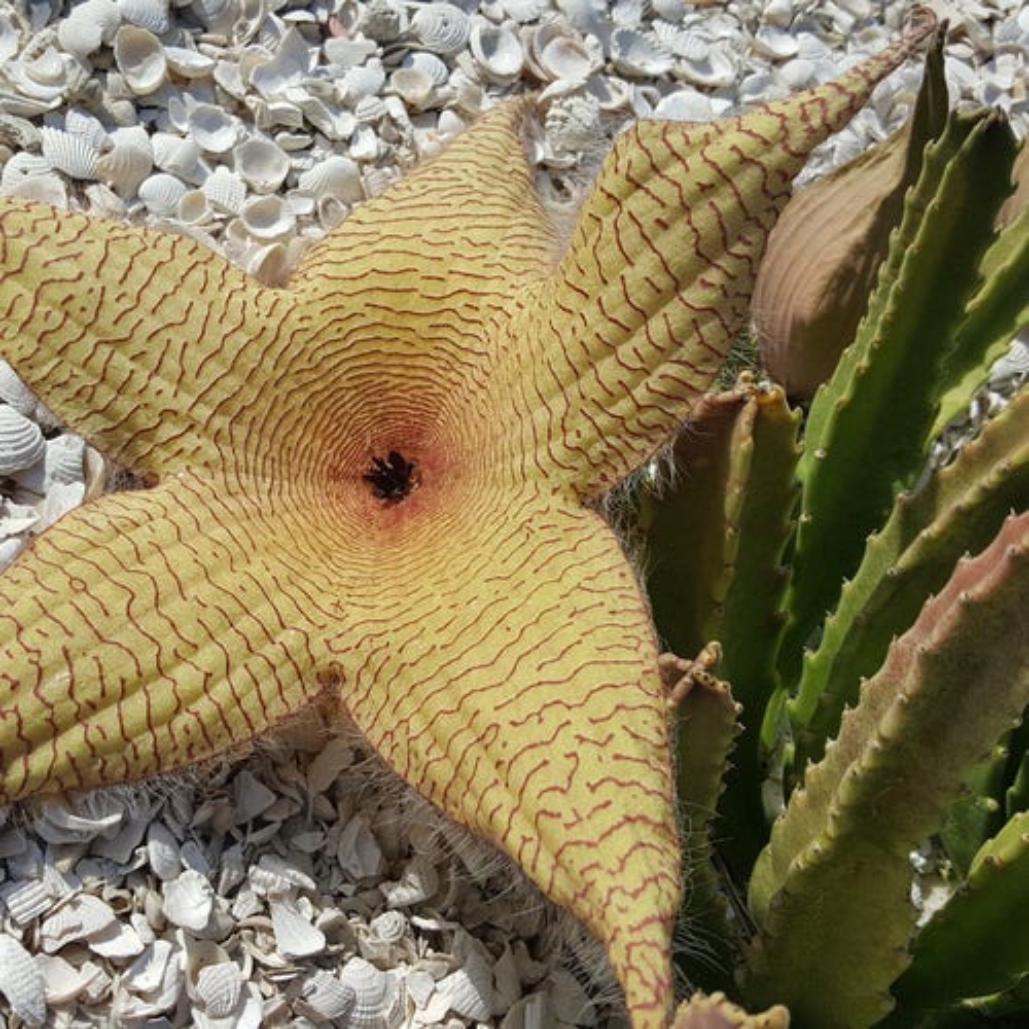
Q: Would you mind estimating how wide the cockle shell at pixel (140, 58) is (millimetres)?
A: 15 millimetres.
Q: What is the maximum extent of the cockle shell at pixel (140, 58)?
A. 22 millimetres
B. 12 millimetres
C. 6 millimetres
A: A.
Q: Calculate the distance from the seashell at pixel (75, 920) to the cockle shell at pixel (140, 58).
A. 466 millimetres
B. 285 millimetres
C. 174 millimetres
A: B.
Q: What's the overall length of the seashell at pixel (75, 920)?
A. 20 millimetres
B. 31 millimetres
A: A.
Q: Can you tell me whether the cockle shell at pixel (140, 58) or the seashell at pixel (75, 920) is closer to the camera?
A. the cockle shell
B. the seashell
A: B.
